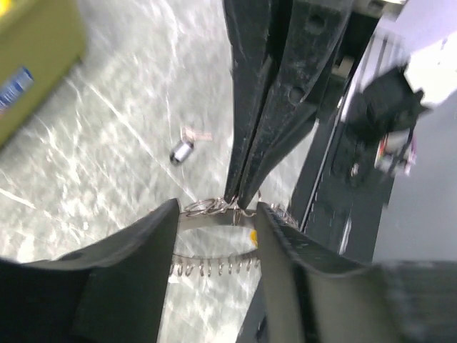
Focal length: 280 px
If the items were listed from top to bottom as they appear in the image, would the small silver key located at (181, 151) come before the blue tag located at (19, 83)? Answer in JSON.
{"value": "no"}
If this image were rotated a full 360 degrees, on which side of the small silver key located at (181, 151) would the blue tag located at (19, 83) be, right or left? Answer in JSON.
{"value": "left"}
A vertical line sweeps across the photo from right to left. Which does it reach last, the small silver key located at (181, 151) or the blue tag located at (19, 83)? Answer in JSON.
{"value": "the blue tag"}
